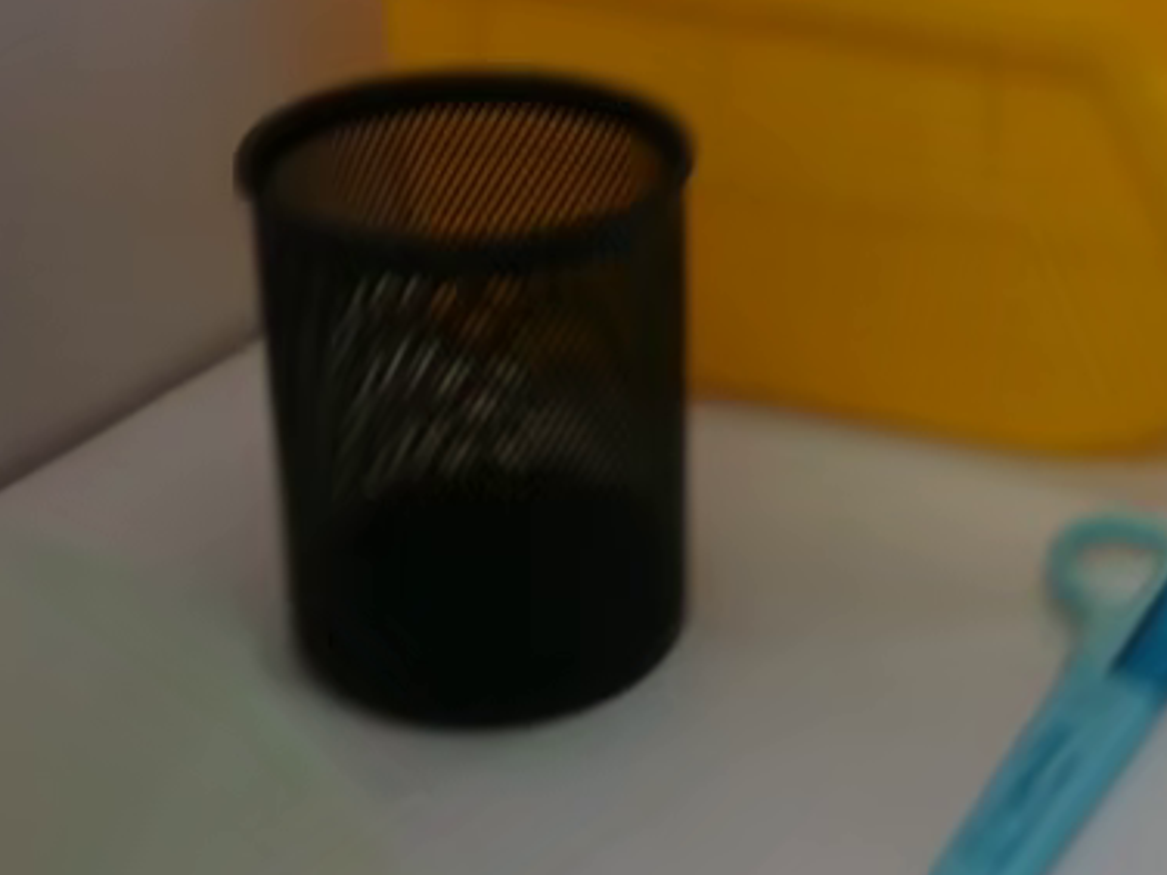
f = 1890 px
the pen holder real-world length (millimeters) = 127
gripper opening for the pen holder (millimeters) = 75
